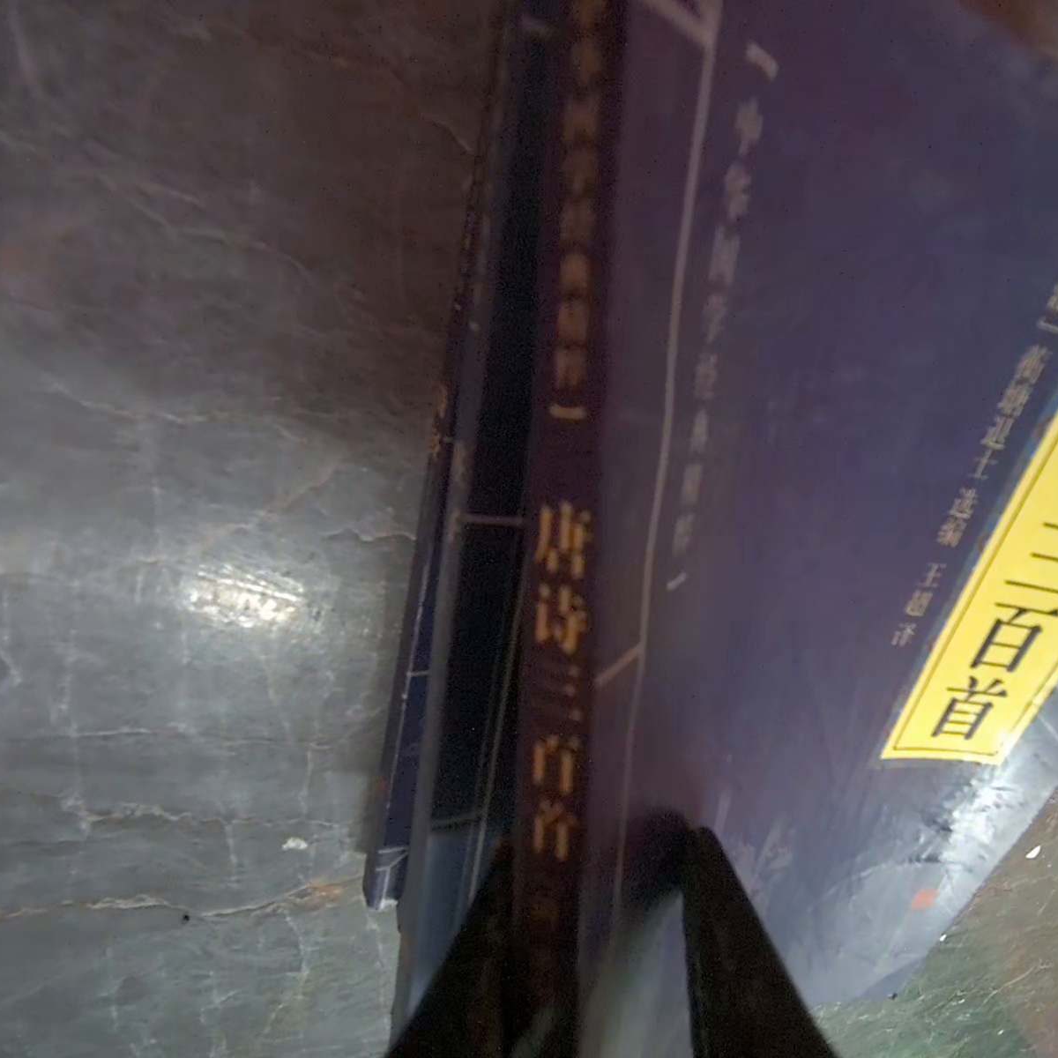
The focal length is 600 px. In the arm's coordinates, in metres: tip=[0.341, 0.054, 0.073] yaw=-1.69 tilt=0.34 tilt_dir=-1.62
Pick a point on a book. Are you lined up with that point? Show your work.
Book: pixel (869, 458)
Going straight down, the gripper lands at: (609, 861)
Error right in the image ≈ 0.041 m
Error up in the image ≈ 0.058 m
Image right, in the arm's axes = (cos(yaw), sin(yaw)) = (cos(-1.69), sin(-1.69)) = (-0.119, -0.993)
Image up, in the arm's axes = (-sin(yaw), cos(yaw)) = (0.993, -0.119)
Move = error right * image right + error up * image up = 0.041 * (-0.119, -0.993) + 0.058 * (0.993, -0.119) = (0.053, -0.048) m
Target = tip + move = (0.341, 0.054) + (0.053, -0.048) = (0.394, 0.006) m
Length of the move = sqrt(0.053^2 + (-0.048)^2) = 0.072 m
Lined up (within 0.02 m)? 0.072 >= 0.02, so no
